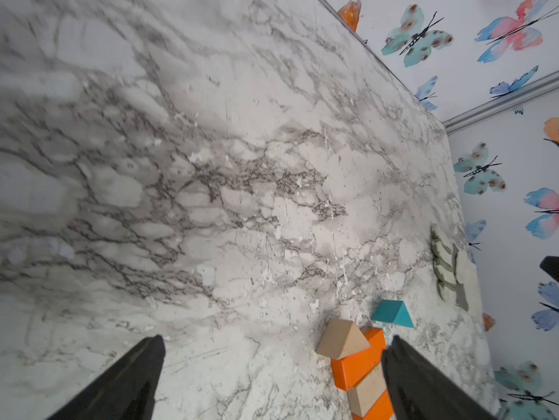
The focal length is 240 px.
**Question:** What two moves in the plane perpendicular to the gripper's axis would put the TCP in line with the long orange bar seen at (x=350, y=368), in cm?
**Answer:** Right 8.1 centimetres and down 15.0 centimetres

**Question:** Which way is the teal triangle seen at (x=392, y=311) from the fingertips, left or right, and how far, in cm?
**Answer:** Right 15.3 centimetres

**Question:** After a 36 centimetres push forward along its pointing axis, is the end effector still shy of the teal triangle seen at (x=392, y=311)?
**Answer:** No

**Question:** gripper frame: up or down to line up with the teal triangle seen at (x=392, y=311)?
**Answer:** Down

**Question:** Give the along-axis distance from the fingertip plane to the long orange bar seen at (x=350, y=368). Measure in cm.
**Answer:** 8.5 centimetres

